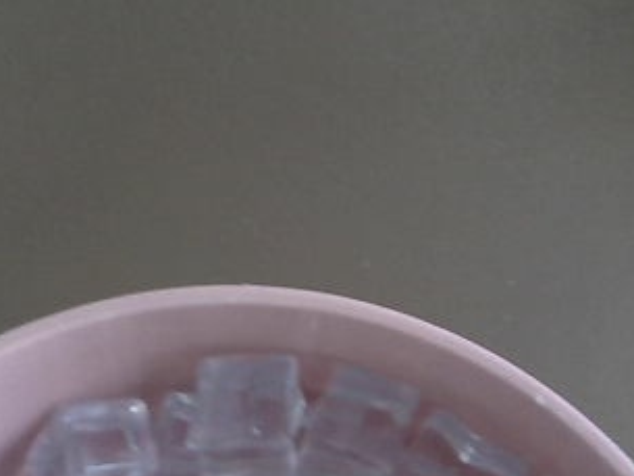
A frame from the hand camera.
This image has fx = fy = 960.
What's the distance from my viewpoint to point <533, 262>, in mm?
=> 283mm.
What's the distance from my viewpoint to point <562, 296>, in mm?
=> 281mm.
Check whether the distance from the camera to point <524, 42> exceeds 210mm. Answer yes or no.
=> Yes.
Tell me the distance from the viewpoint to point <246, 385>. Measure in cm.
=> 20.6cm.
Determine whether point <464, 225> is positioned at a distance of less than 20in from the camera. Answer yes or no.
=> Yes.
